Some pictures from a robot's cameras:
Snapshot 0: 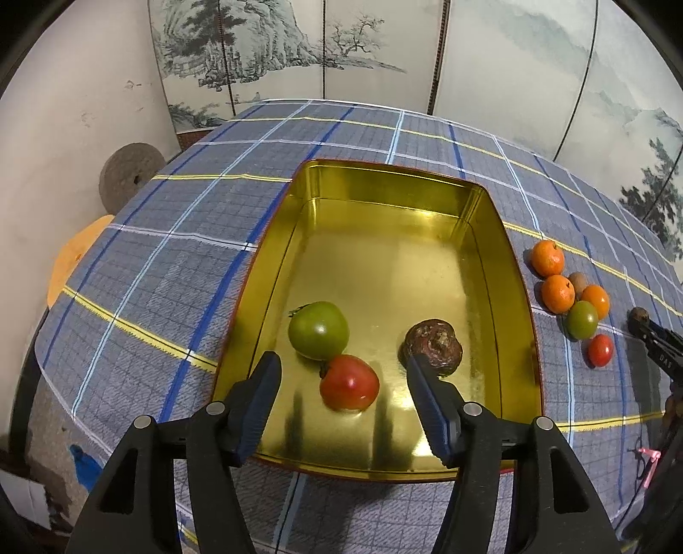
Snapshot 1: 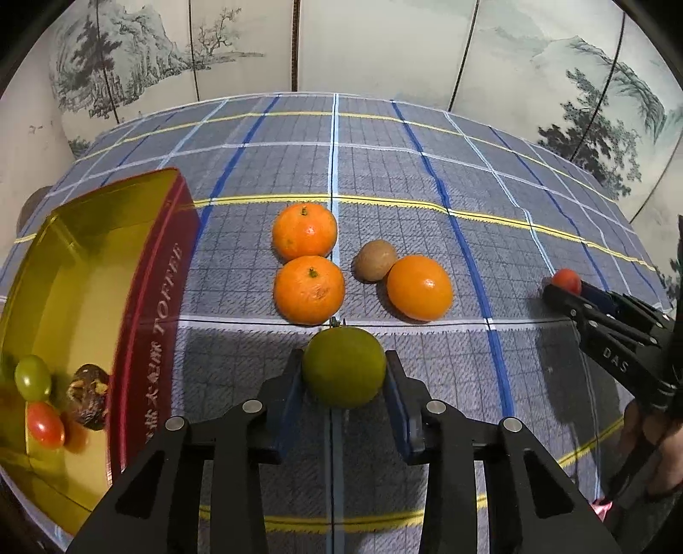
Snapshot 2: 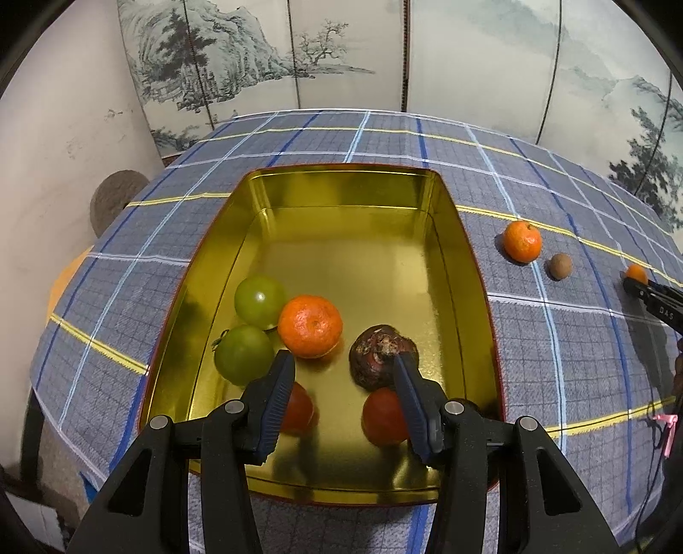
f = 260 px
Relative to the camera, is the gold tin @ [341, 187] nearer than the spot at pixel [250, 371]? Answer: No
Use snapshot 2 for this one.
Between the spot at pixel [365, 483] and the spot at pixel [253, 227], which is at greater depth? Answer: The spot at pixel [253, 227]
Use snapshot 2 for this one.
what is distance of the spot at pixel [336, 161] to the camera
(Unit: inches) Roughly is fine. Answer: 12 inches
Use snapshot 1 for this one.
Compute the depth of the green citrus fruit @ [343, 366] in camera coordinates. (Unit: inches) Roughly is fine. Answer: 4 inches
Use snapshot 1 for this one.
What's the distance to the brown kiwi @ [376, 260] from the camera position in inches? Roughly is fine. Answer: 6 inches
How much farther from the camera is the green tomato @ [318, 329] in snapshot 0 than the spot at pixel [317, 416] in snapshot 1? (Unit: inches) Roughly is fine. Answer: 1 inch
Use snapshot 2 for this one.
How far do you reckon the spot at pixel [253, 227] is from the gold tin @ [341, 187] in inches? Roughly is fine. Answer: 4 inches
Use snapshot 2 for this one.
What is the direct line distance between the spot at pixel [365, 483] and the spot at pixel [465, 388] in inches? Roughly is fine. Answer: 3 inches
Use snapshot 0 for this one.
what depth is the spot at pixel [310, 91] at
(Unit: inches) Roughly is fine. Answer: 35 inches
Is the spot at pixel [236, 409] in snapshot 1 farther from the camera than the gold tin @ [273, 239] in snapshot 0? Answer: No
